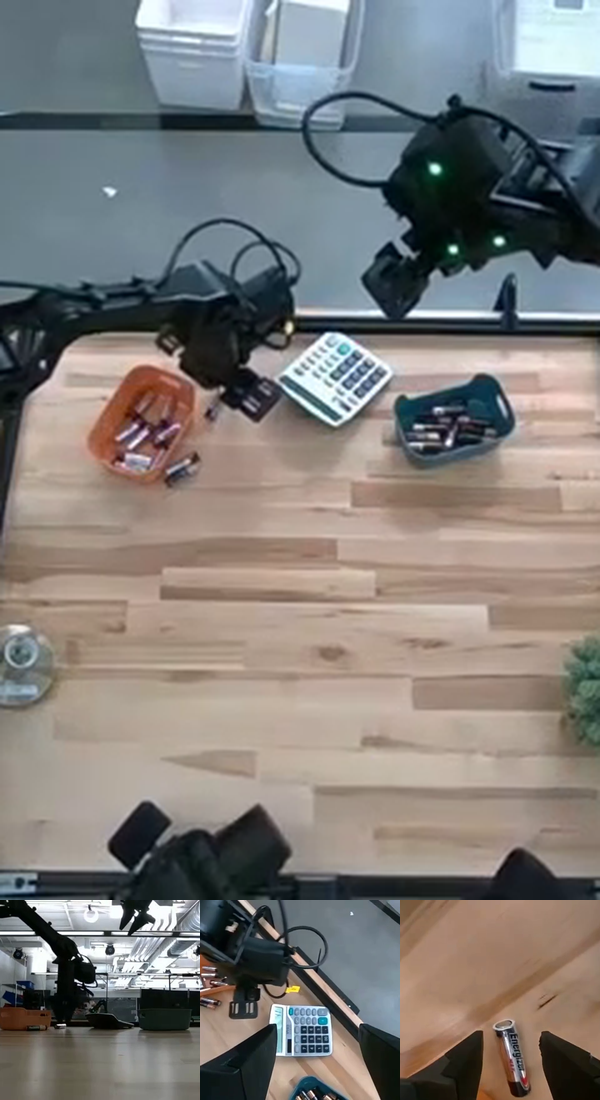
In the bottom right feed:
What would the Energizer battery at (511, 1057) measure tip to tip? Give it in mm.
49 mm.
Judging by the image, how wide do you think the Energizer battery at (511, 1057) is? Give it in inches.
About 0.5 in across.
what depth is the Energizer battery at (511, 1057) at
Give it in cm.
It's about 11.5 cm away.
